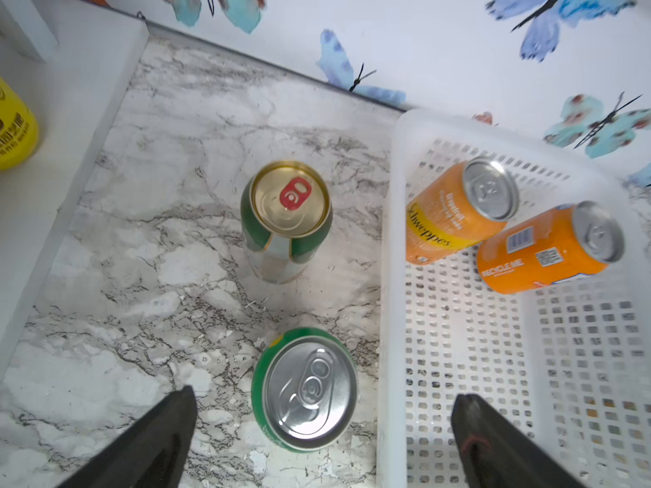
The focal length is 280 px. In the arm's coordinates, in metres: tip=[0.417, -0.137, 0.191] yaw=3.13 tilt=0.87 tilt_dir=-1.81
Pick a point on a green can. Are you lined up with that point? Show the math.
Green can: pixel (305, 390)
Going straight down, the gripper lands at: (293, 390)
Offset right in the picture: about 0.006 m
Offset up in the picture: about -0.001 m
Picture right, in the arm's axes = (cos(yaw), sin(yaw)) = (cos(3.13), sin(3.13)) = (-1.000, 0.012)
Picture up, in the arm's axes = (-sin(yaw), cos(yaw)) = (-0.012, -1.000)
Move = offset right * picture right + offset up * picture up = 0.006 * (-1.000, 0.012) + (-0.001) * (-0.012, -1.000) = (-0.006, 0.001) m
Goal = tip + move = (0.417, -0.137) + (-0.006, 0.001) = (0.411, -0.136) m
Length of the move = sqrt((-0.006)^2 + 0.001^2) = 0.006 m
Lined up (within 0.02 m)? 0.006 < 0.02, so yes
